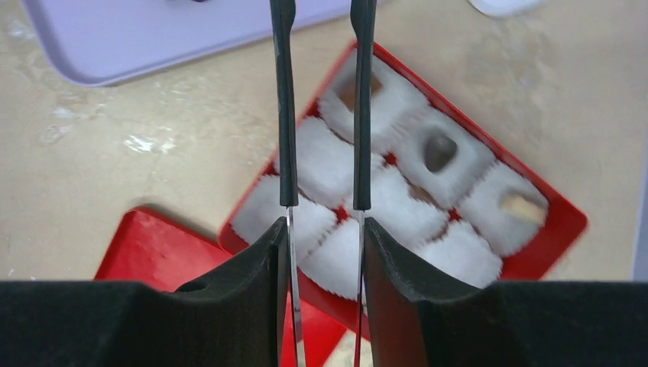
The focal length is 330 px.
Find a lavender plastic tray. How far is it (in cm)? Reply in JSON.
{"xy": [111, 40], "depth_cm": 28.4}
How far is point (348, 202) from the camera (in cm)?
31.1
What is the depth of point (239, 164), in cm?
31.4
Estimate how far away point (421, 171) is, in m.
0.304
